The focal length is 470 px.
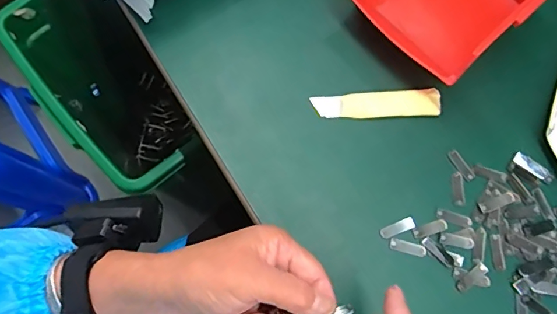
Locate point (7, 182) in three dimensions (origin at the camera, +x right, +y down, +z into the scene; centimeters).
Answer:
(-46.8, 4.4, 80.2)

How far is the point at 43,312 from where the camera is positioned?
0.318m

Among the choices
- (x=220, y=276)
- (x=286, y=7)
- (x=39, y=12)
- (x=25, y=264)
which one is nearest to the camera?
(x=220, y=276)

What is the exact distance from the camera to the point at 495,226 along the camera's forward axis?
0.367m

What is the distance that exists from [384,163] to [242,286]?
0.166 m

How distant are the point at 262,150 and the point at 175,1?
0.501ft

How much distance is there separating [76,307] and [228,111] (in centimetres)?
18.4

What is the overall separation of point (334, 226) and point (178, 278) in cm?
13.5

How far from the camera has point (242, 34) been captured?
40.9cm

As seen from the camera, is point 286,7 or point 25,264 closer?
point 25,264

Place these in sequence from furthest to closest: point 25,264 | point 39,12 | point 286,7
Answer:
1. point 39,12
2. point 286,7
3. point 25,264

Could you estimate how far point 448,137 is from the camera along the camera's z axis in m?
0.382

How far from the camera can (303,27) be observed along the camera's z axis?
0.407 m

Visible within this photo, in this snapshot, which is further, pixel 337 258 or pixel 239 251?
pixel 337 258

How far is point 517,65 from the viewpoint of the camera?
39.0 centimetres

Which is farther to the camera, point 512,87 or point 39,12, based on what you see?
point 39,12

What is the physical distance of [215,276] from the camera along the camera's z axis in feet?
0.904

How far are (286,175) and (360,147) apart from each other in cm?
6.5

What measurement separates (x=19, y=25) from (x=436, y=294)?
588mm

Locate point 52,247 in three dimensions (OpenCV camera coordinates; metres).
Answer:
(-0.166, 0.066, 0.341)

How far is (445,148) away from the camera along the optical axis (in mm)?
381

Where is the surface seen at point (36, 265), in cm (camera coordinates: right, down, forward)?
(-16.9, 7.6, 32.5)
